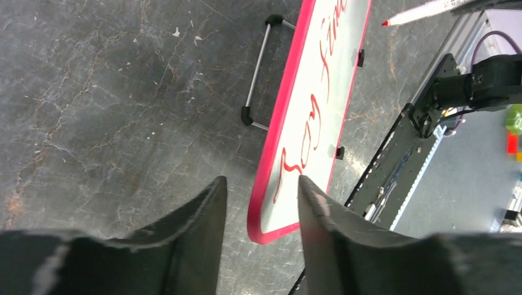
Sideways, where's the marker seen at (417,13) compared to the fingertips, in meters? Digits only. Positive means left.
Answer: -0.114
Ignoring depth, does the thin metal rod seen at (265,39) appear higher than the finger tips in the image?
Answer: yes
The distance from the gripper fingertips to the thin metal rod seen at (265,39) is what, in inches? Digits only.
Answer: 10.5
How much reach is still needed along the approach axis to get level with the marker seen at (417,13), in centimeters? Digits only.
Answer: 11.7
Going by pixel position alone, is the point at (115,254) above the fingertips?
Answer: no
